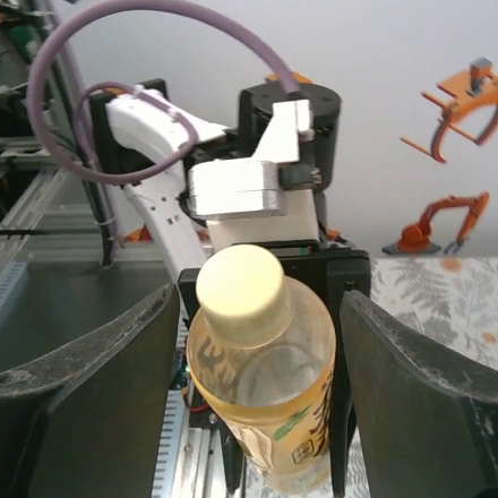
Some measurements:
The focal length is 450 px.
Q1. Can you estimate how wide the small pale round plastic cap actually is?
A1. 2.8 centimetres.

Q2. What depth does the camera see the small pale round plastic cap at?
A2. 14.0 centimetres.

